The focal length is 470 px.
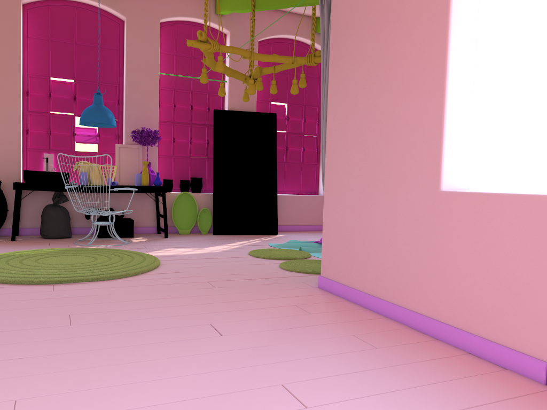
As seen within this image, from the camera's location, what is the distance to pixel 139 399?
202 cm

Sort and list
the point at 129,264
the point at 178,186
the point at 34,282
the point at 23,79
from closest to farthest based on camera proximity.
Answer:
the point at 34,282 < the point at 129,264 < the point at 23,79 < the point at 178,186

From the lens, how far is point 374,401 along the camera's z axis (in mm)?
2075

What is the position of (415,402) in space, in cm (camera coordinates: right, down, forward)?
(62, 84, 208)

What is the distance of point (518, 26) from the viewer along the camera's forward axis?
3.25 m

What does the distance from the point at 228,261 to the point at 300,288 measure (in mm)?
1524

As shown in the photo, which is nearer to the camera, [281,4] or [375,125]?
[375,125]

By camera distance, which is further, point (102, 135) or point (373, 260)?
point (102, 135)

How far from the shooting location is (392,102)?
338cm

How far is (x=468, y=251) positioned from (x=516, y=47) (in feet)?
5.08

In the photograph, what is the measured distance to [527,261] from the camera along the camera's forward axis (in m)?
2.41

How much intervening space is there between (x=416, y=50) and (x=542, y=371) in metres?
2.07

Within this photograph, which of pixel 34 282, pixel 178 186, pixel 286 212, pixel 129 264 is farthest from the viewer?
pixel 286 212

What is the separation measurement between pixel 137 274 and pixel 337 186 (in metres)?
2.11

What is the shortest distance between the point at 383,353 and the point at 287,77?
7.34m

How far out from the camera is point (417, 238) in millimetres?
3137

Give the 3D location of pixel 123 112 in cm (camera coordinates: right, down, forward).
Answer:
(-250, -164, 789)

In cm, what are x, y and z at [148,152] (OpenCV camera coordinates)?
(-211, -98, 797)

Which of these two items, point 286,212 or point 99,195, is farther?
point 286,212

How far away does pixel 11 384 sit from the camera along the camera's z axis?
2122mm

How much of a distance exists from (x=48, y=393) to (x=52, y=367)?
298 mm

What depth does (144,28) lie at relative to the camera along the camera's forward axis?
7810 millimetres

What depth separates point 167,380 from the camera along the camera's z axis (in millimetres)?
2216
